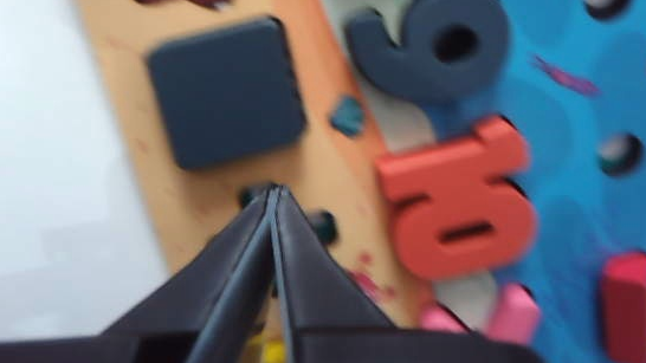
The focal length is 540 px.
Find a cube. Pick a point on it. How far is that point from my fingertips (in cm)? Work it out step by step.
Where the fingertips would meet: pixel (274, 203), depth ~ 13.7 cm
Cube: pixel (226, 92), depth ~ 13.0 cm
Forward = object depth - fingertip depth = 13.0 - 13.7 = -0.7 cm
Right of the fingertips ~ -1.1 cm
Down from the fingertips ~ -2.8 cm
Straight-line distance = sqrt(forward**2 + right**2 + down**2) = sqrt((-0.7)**2 + (-1.1)**2 + (-2.8)**2) = 3.1 cm
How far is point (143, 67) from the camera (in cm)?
13.4
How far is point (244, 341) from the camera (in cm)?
10.4
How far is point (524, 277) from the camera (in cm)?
15.5
